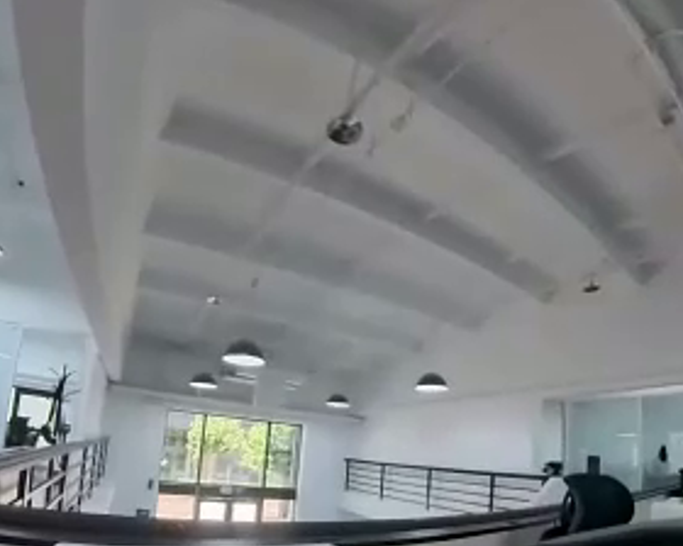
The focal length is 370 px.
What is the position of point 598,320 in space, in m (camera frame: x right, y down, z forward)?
(3.638, 0.481, 4.743)

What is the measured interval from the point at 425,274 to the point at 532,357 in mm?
2144

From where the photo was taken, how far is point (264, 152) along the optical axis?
331.9cm

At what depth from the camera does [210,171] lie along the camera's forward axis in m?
3.384

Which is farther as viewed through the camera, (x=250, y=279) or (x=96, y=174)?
(x=250, y=279)

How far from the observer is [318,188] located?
3572 mm

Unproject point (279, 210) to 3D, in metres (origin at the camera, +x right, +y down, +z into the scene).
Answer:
(-0.620, -0.644, 3.815)

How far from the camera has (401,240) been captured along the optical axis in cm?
431.5

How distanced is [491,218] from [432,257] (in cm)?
87.9

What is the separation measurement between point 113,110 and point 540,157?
313.0cm

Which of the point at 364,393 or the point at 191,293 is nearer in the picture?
the point at 191,293

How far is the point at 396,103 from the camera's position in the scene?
9.244 ft

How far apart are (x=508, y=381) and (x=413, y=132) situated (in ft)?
13.171

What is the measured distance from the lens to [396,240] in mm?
4313

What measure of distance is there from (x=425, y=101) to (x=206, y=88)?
1.596 m

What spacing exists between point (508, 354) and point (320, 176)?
395.0 centimetres

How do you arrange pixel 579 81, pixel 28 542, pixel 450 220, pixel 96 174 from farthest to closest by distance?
pixel 450 220 → pixel 579 81 → pixel 96 174 → pixel 28 542

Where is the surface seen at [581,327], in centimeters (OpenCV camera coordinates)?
(346.1, 61.6, 488.1)

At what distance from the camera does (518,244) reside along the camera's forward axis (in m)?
4.352

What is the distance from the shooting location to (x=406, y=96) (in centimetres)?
275.6

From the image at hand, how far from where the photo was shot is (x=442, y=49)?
7.865 feet

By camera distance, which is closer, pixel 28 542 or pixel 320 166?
pixel 28 542

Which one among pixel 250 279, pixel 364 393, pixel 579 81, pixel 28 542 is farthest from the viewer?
pixel 364 393
